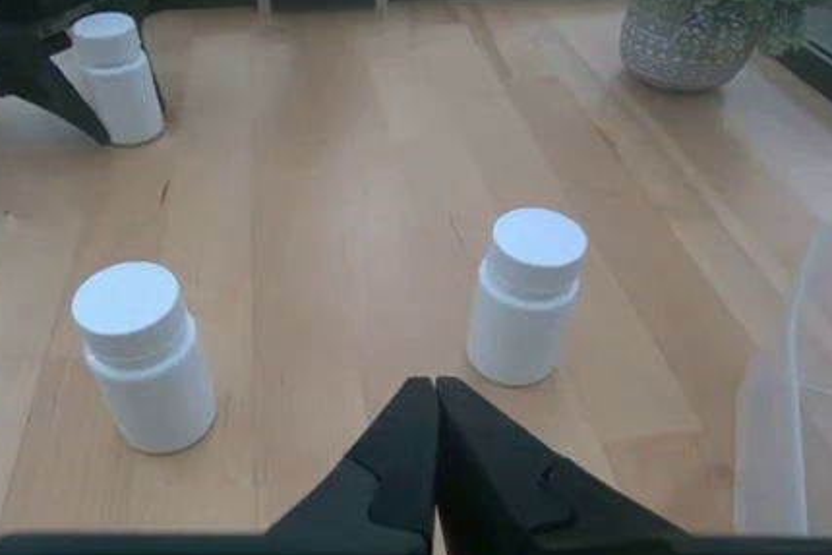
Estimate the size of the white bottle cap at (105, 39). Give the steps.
Actual span ~ 3.6 cm
Opposite edges: (77, 49), (136, 30)
Apparent span = sqrt((136 - 77)**2 + (49 - 30)**2) = 62 px
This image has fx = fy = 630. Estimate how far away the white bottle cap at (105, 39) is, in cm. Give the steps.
Distance = focal length * actual span / apparent span = 630 * 3.6 / 62 = 36.6 cm
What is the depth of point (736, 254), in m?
0.341
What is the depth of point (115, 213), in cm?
35.7
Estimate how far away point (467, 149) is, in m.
0.411
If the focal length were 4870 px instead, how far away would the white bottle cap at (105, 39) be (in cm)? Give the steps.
Distance = focal length * actual span / apparent span = 4870 * 3.6 / 62 = 282.8 cm
